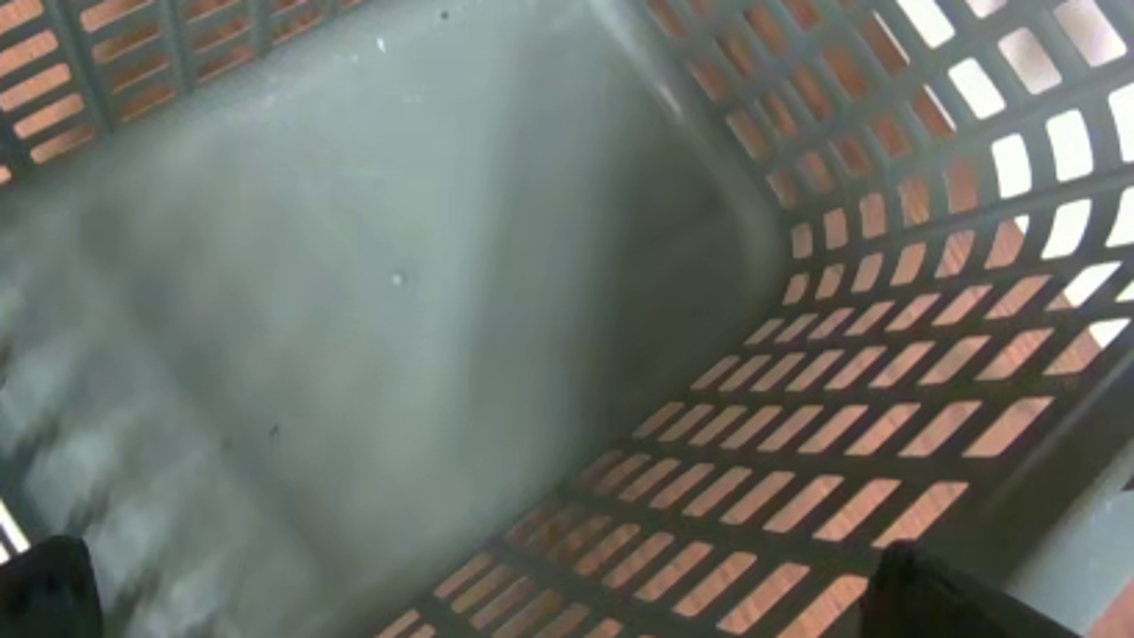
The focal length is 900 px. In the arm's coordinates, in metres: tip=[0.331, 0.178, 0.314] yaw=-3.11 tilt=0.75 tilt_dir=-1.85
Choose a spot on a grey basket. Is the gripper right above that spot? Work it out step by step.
Grey basket: pixel (417, 242)
Spot straight below the gripper: (274, 525)
Error right in the picture ≈ 0.050 m
Error up in the picture ≈ 0.111 m
Picture right, in the arm's axes = (cos(yaw), sin(yaw)) = (cos(-3.11), sin(-3.11)) = (-1.000, -0.032)
Picture up, in the arm's axes = (-sin(yaw), cos(yaw)) = (0.032, -1.000)
Move = error right · picture right + error up · picture up = 0.050 · (-1.000, -0.032) + 0.111 · (0.032, -1.000) = (-0.046, -0.113) m
Target = tip + move = (0.331, 0.178) + (-0.046, -0.113) = (0.285, 0.065) m
Length of the move = √((-0.046)² + (-0.113)²) = 0.122 m
Lined up (within 0.02 m)? 0.122 ≥ 0.02, so no
